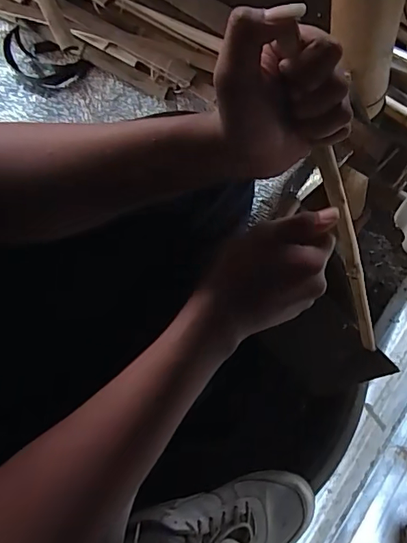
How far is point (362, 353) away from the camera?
0.651 m

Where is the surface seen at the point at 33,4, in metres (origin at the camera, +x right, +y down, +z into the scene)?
(-0.216, -0.364, 0.680)

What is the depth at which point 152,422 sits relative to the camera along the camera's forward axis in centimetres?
36.5

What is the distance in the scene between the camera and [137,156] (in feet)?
1.164

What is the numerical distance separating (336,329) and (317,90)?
1.473ft

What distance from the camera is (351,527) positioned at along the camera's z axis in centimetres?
96.1

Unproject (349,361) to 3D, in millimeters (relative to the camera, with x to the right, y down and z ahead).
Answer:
(212, 124, 658)

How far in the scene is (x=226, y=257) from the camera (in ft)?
1.273

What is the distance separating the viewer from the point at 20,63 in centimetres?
70.4

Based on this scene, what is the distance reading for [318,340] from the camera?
68.7 centimetres

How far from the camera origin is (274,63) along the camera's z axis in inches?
11.34

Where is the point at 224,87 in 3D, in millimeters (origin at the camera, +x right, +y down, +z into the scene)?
(16, -112, 285)

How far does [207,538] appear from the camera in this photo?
0.590m
